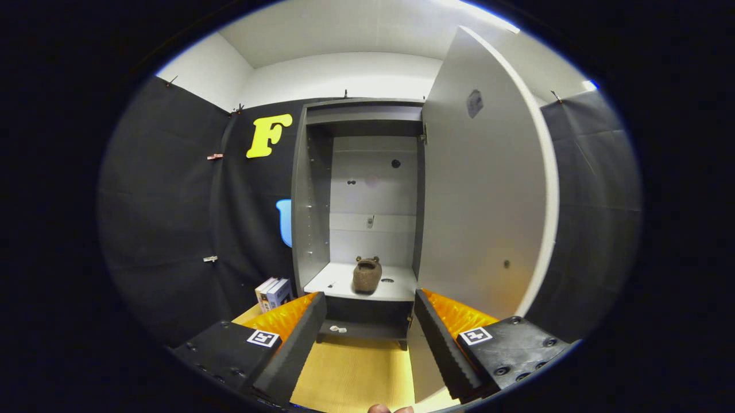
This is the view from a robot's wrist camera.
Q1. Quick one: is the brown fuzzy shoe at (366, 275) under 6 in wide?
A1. Yes

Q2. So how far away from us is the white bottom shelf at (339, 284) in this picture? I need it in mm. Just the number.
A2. 549

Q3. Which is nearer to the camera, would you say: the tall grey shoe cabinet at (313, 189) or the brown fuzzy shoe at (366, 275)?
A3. brown fuzzy shoe

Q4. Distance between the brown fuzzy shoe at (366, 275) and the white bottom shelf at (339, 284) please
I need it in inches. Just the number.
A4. 4.5

